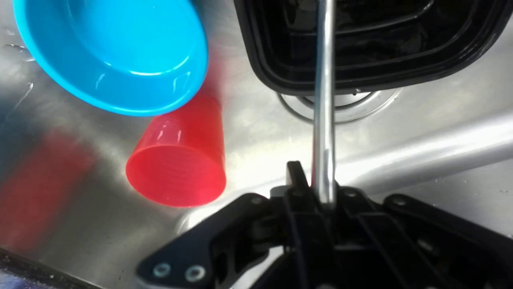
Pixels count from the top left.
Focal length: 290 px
- Which half of a mirrored copy of this photo contains the red cup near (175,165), left or right?
= right
- After rotating the picture half a turn, is the drain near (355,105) on the left or right of the red cup?
= left
- Splitting the image down the middle, would the left piece hold less or more of the drain than the right piece?
= less
- If the photo is revealed on screen with a downward wipe, which of the drain or the red cup shows up first?
= the drain
- If the black container near (408,41) were pushed to the left in the image, would it end up nearer the photo's centre?
= yes
- Turning the photo upside down by flipping it top to bottom, on which side would the black container near (408,41) appear, left or right?
= right
